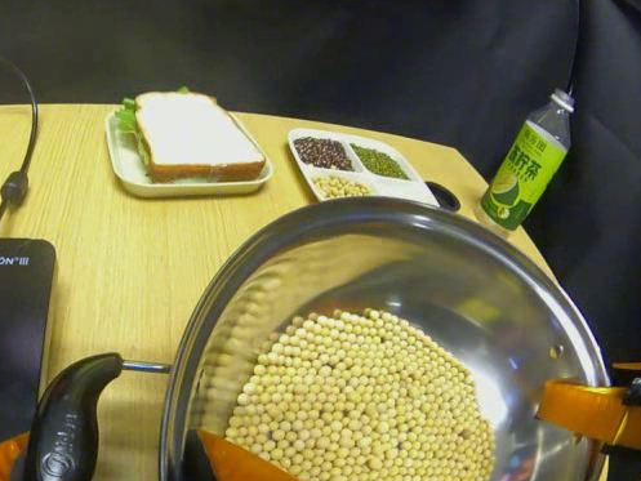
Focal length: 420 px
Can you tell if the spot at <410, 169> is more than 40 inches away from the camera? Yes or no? no
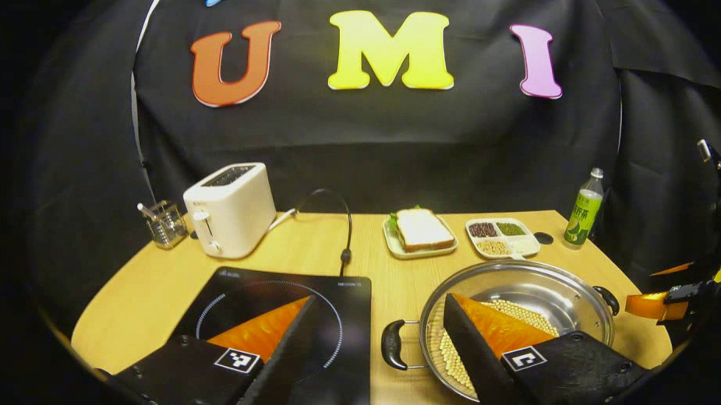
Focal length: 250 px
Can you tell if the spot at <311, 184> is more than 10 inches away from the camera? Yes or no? yes
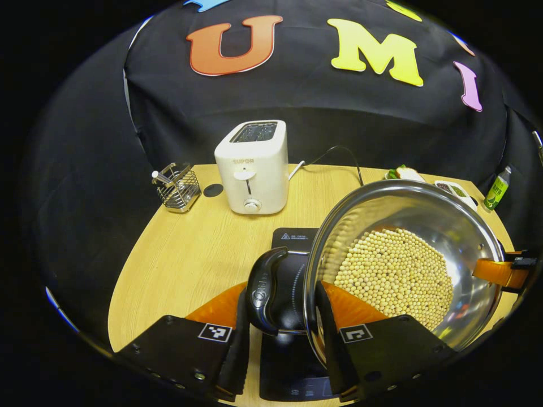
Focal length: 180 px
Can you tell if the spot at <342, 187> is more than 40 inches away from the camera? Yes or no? no
